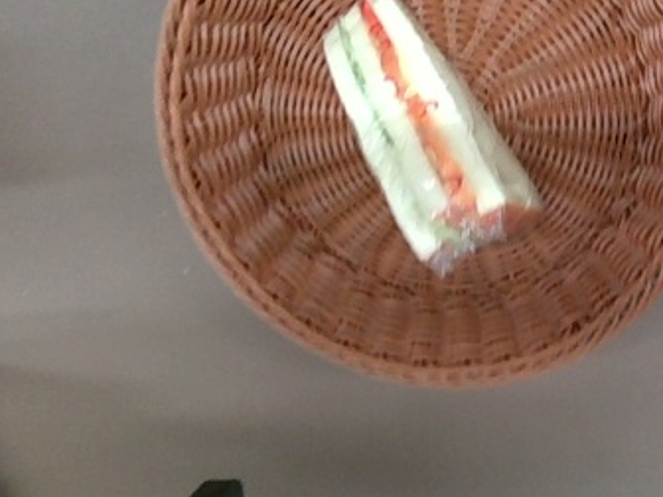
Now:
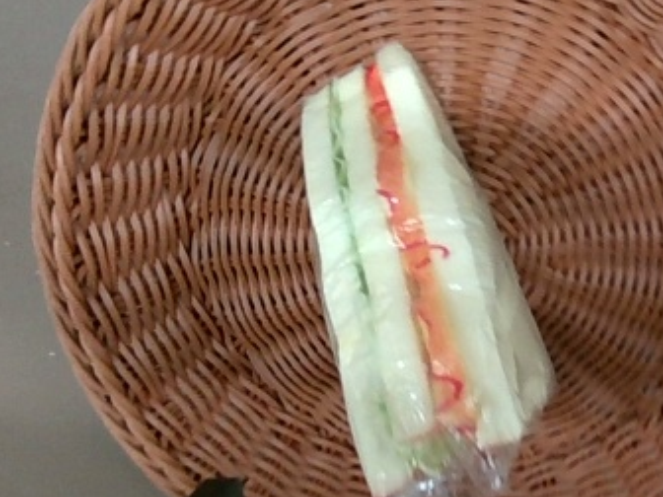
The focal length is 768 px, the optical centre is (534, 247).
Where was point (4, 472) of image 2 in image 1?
[172, 365]
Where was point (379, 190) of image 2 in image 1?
[385, 77]
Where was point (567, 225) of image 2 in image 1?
[525, 87]
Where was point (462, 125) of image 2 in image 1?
[435, 30]
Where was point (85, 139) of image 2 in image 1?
[185, 94]
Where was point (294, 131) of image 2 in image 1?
[321, 62]
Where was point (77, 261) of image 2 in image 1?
[196, 181]
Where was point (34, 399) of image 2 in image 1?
[181, 306]
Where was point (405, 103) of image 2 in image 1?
[391, 19]
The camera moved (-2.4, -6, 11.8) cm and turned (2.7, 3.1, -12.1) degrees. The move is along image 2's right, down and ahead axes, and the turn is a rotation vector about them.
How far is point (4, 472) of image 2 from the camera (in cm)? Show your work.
In image 1: (172, 365)
Lens distortion: small
Without the rotation = (172, 365) rotated by (-2.7, -3.1, 12.1) degrees = (96, 320)
Parallax in y = 320 − 472 = -152 px
Pixels from centre = 320 − 247 = 73 px
Depth = (focal length × move down − pixels from centre × move ahead) / parallax = (768 × (-6) − 73 × 11.8) / (-152) = (-4608 − 861.4) / (-152) = -5469.4 / (-152) = 36.0 cm
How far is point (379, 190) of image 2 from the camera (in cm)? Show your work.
In image 1: (385, 77)
Lens distortion: small
Without the rotation = (385, 77) rotated by (-2.7, -3.1, 12.1) degrees = (379, 81)
Parallax in y = 81 − 190 = -109 px
Pixels from centre = 81 − 247 = -166 px
Depth = (focal length × move down − pixels from centre × move ahead) / parallax = (768 × (-6) − (-166) × 11.8) / (-109) = (-4608 − (-1958.8)) / (-109) = -2649.2 / (-109) = 24.3 cm
